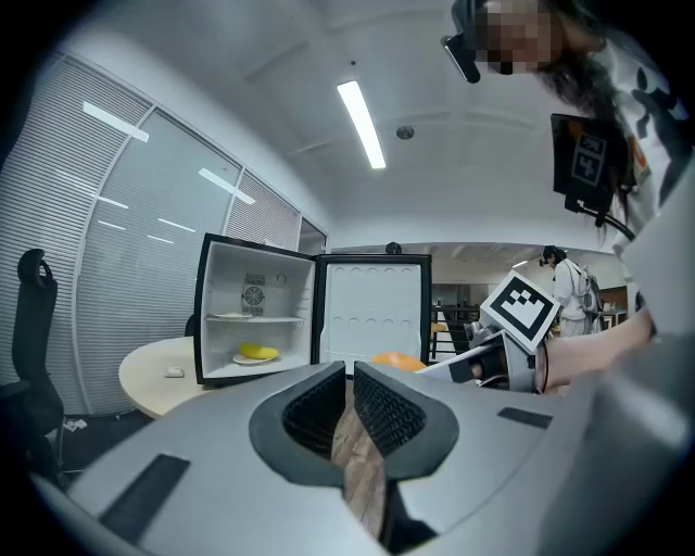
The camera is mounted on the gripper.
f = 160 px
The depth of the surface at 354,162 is 220 centimeters.
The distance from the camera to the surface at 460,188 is 211 centimeters.
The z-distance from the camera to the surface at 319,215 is 272 centimeters.
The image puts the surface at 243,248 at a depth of 47 centimeters.
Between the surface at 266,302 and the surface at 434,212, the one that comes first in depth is the surface at 266,302.
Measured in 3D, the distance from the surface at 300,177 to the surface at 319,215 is 71 centimeters.
